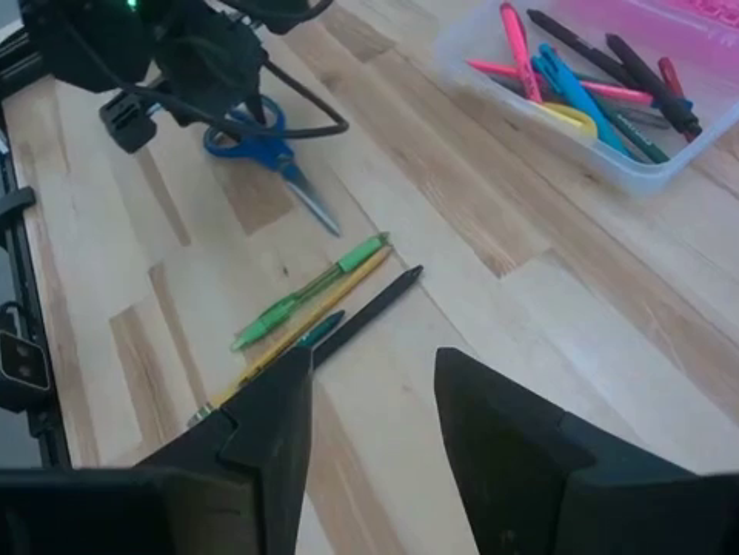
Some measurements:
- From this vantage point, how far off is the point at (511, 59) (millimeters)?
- ~442mm
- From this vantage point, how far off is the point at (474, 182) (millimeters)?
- ~392mm
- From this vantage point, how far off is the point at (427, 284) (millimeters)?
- ~356mm
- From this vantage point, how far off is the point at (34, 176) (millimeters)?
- ~500mm
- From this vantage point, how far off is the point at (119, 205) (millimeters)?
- ~454mm
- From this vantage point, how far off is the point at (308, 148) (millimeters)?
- ~444mm
